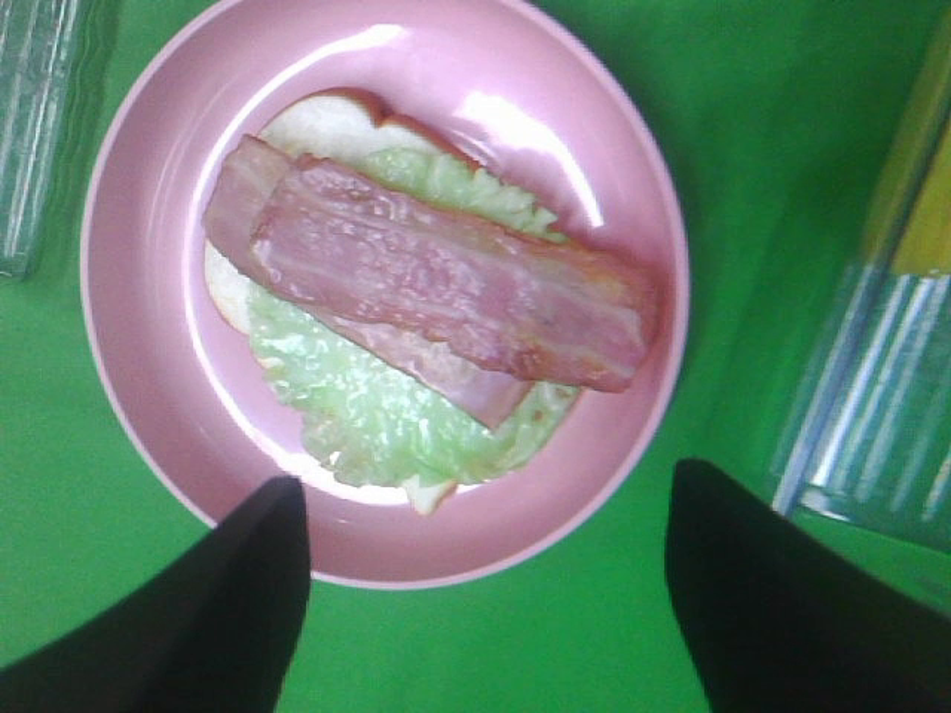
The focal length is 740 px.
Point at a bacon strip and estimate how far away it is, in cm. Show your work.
Location: (529, 308)
Opposite edges: (260, 215), (647, 345)
Size in the image = √((647 - 260)² + (345 - 215)²) = 408 px
Actual size ≈ 13.3 cm
Distance = focal length · actual size / size in the image = 740 · 13.3 / 408 = 24.1 cm
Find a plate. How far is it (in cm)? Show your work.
Location: (491, 73)
Opposite edges: (82, 294), (687, 294)
Size in the image = 687 - 82 = 605 px
Actual size ≈ 20.6 cm
Distance = focal length · actual size / size in the image = 740 · 20.6 / 605 = 25.2 cm
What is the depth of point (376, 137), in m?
0.242
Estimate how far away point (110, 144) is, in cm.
25.2
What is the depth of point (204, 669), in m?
0.078
